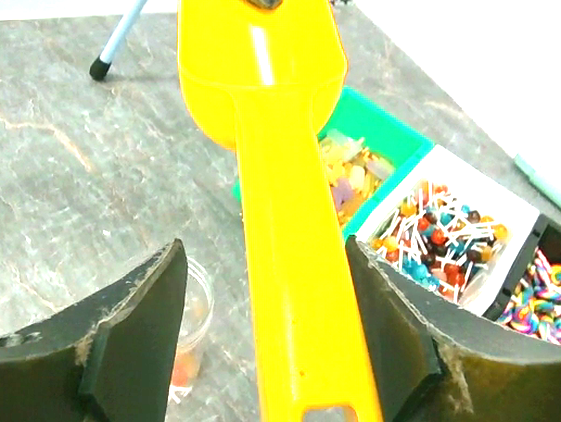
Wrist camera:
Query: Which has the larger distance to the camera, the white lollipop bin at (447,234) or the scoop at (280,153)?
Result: white lollipop bin
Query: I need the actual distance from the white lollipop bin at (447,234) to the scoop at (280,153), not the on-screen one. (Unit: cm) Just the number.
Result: 37.7
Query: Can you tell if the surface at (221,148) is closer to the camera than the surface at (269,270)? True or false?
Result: False
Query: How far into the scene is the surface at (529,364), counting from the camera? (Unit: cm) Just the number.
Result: 4.6
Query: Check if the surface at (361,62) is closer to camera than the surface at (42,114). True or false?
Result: False
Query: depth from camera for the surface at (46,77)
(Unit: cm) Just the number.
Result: 54.1
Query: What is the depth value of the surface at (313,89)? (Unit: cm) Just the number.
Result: 14.8
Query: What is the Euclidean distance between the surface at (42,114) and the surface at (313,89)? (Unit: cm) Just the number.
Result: 45.0
